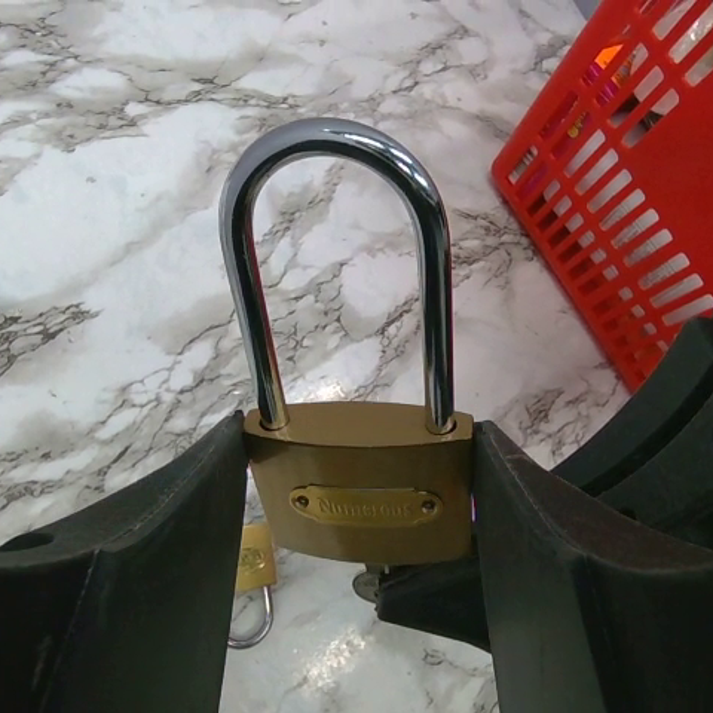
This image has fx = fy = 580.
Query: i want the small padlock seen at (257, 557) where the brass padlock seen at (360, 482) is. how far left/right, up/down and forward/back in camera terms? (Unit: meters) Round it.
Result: right: 0.06, then up: 0.07, then back: 0.15
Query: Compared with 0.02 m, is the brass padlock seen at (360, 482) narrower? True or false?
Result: false
